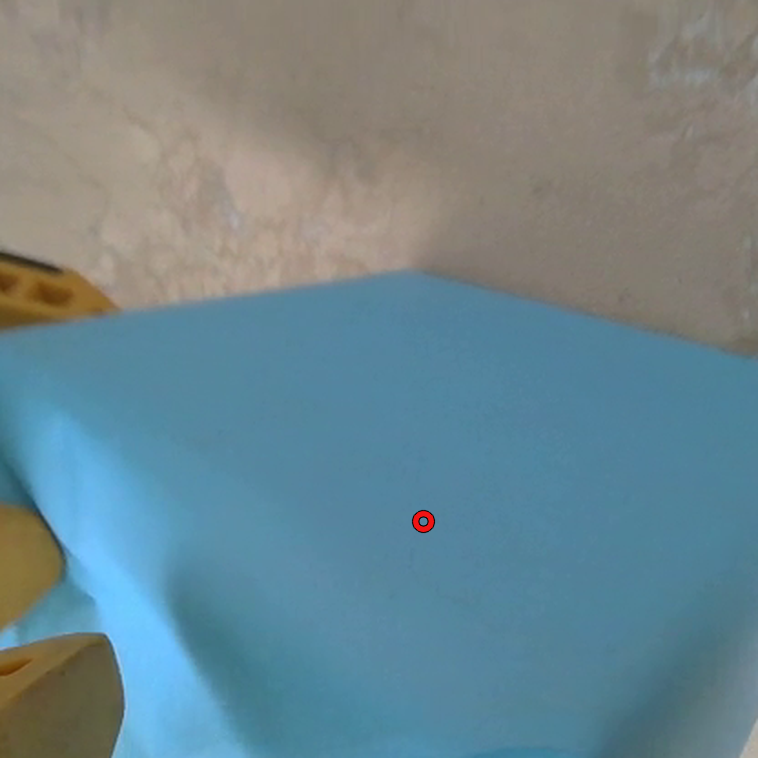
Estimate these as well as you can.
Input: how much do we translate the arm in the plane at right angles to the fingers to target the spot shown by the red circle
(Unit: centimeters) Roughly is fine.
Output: Left by 1 centimetre / up by 1 centimetre.
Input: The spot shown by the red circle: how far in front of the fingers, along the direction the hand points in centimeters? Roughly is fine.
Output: 2 centimetres.
